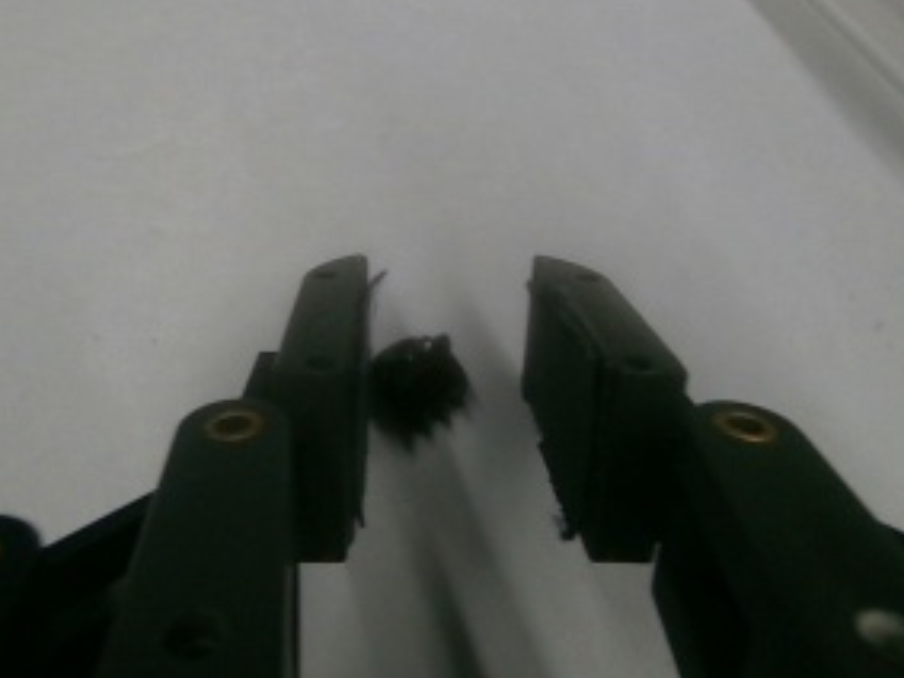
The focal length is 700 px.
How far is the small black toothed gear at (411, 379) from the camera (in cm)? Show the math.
Physical size ≈ 1.5 cm
Opposite edges: (393, 342), (437, 431)
Size in pixels = √((437 - 393)² + (431 - 342)²) = 99 px
Depth = focal length · physical size / size in pixels = 700 · 1.5 / 99 = 10.6 cm
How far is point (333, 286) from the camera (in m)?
0.092
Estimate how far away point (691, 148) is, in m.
0.138
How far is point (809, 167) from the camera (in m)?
0.137
